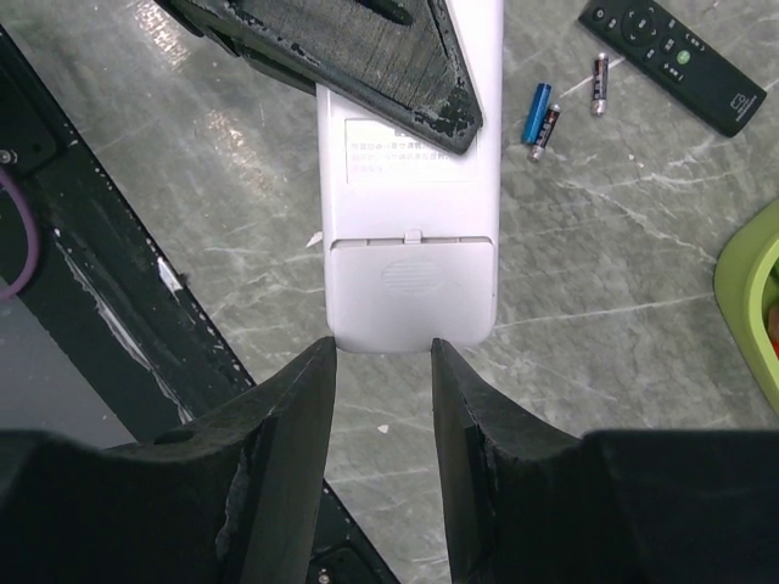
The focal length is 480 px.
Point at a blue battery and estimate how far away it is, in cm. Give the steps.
Pixel: (537, 114)
Edge pixels: (527, 142), (547, 83)
Span in pixels = √((547 - 527)² + (142 - 83)²) = 62 px
Real span ≈ 4.4 cm
Distance = focal length × real span / span in pixels = 480 × 4.4 / 62 = 34.1 cm
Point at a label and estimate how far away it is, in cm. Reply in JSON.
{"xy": [382, 155], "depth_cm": 13.8}
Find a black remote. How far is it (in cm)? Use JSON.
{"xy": [637, 27], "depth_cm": 33.9}
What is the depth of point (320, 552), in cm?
45.4
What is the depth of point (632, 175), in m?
0.377
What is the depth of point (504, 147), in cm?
37.0
